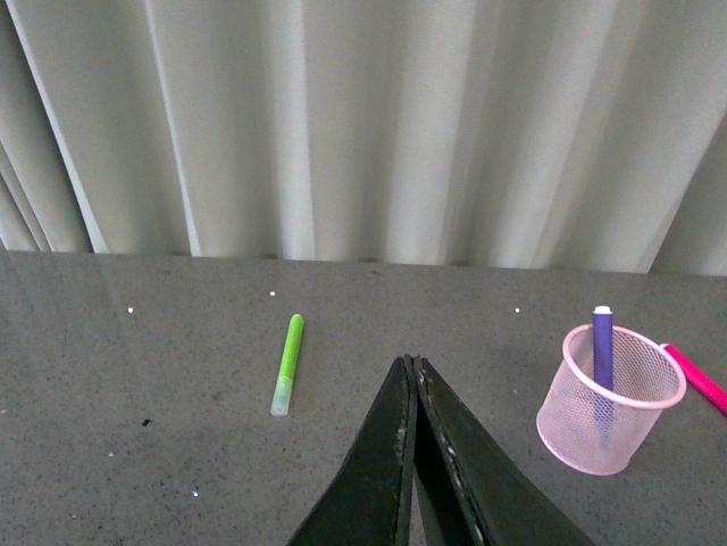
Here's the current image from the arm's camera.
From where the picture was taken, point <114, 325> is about 510 mm away.
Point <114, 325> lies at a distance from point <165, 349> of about 79 mm.
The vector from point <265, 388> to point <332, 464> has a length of 108 mm.
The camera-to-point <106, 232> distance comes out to 611 mm.
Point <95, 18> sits 482 mm from the camera.
